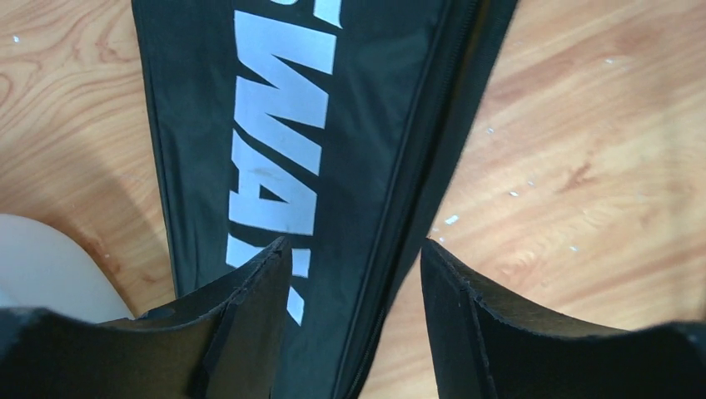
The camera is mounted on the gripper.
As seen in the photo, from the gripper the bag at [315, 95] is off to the left.
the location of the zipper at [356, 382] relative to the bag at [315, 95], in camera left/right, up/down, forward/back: 20 mm to the right, 165 mm down and 51 mm forward
